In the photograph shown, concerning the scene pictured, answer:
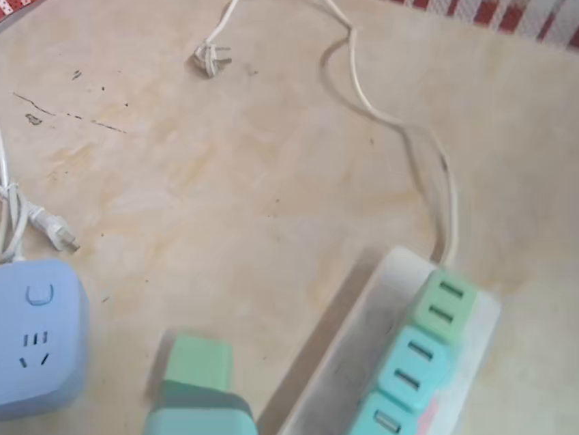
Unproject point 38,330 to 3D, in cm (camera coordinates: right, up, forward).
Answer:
(-16.6, -7.0, 27.6)

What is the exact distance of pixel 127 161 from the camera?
0.41 m

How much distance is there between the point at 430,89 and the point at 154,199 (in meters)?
0.31

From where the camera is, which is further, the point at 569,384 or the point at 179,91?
the point at 179,91

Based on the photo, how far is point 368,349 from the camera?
11.95 inches

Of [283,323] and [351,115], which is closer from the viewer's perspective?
[283,323]

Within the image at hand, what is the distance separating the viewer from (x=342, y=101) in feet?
1.61

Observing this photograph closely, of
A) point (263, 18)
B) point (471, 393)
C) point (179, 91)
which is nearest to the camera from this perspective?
point (471, 393)

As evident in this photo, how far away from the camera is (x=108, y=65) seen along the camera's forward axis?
493 mm

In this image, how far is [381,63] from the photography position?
534 mm

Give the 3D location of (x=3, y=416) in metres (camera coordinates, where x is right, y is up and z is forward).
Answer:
(-0.182, -0.118, 0.260)

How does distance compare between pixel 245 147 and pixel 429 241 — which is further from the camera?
pixel 245 147

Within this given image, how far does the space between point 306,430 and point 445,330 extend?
9.2 cm

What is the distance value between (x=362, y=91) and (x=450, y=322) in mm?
292

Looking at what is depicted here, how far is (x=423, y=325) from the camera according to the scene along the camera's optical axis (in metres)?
0.27

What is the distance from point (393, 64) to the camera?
0.54m

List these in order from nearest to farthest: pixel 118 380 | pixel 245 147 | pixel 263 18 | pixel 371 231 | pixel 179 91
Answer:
pixel 118 380 < pixel 371 231 < pixel 245 147 < pixel 179 91 < pixel 263 18

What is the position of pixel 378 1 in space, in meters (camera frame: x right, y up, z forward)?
(0.102, 0.251, 0.610)

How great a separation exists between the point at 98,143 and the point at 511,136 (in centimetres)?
39.2

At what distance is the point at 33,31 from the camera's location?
52.2 centimetres

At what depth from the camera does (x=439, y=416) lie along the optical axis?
28.4 cm

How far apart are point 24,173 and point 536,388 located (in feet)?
1.41

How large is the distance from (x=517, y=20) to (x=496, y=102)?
19.9 centimetres
